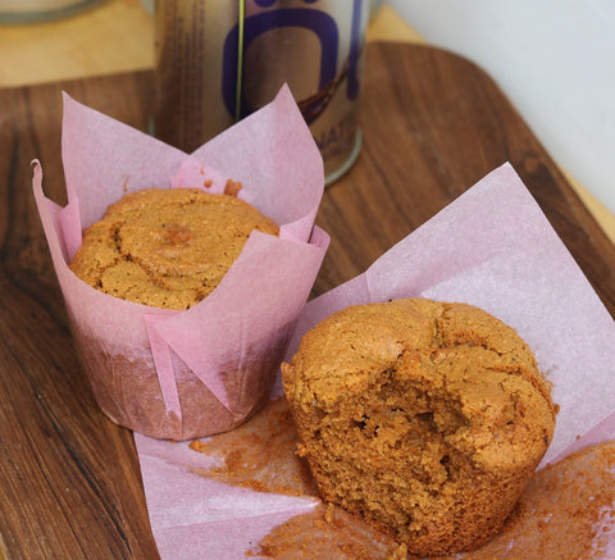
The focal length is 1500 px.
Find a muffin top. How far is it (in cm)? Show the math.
Position in the image: (431, 376)
Endpoints: (303, 340), (554, 409)
Span in pixels = √((554 - 303)² + (409 - 340)²) = 260 px
Physical span ≈ 6.8 cm
Depth = focal length · physical span / span in pixels = 1500 · 6.8 / 260 = 39.2 cm
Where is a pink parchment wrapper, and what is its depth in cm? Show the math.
Position in the image: (233, 317)
Endpoints: (172, 437), (208, 142)
Span in pixels = √((208 - 172)² + (437 - 142)²) = 297 px
Physical span ≈ 8.2 cm
Depth = focal length · physical span / span in pixels = 1500 · 8.2 / 297 = 41.4 cm
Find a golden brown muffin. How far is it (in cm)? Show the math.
Position in the image: (420, 419)
Endpoints: (303, 340), (523, 486)
Span in pixels = √((523 - 303)² + (486 - 340)²) = 264 px
Physical span ≈ 6.9 cm
Depth = focal length · physical span / span in pixels = 1500 · 6.9 / 264 = 39.2 cm
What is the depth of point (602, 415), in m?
0.409
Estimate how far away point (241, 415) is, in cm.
42.4
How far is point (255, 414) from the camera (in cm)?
43.2
